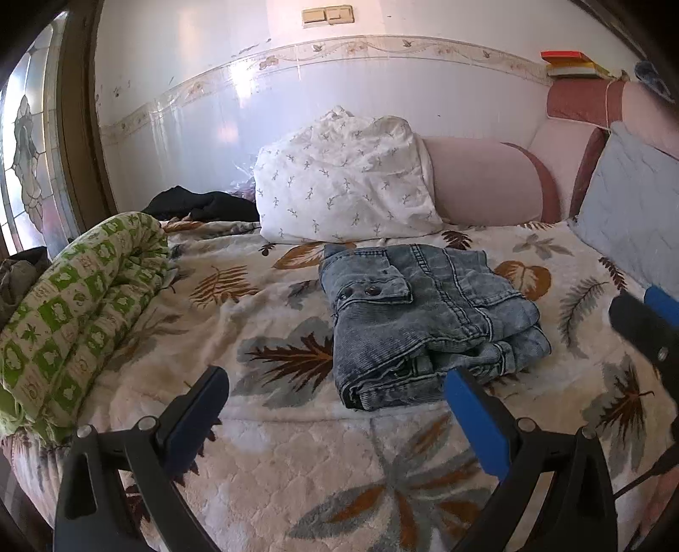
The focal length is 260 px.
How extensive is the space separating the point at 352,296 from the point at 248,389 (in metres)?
0.136

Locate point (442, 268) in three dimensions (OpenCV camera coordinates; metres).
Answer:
(0.126, -0.028, 0.286)

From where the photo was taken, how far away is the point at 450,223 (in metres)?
0.566

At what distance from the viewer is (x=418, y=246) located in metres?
0.326

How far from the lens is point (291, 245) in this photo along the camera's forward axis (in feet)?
1.714

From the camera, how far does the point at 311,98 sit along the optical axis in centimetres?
67.8

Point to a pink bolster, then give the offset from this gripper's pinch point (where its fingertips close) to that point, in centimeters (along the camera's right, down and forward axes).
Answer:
[484, 187], offset (36.6, -29.1, 39.7)

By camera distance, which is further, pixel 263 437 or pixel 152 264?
pixel 152 264

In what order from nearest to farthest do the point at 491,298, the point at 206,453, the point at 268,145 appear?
the point at 206,453
the point at 491,298
the point at 268,145

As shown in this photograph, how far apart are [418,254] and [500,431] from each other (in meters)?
0.272

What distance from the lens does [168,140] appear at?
0.749 meters

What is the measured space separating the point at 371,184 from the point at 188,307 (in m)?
0.394

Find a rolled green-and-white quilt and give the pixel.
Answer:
(81,306)

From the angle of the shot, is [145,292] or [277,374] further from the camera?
[145,292]

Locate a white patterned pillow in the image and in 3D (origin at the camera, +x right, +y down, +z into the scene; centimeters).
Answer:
[344, 178], at (1.7, -21.7, 46.9)

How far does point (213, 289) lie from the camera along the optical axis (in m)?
0.407

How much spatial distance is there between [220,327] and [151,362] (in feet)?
0.333

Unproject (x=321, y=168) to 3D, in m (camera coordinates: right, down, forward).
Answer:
(-0.028, -0.249, 0.485)

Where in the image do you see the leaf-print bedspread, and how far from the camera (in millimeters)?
(297, 459), 171 millimeters

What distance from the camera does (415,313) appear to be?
211 millimetres

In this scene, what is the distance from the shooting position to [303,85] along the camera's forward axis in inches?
25.64
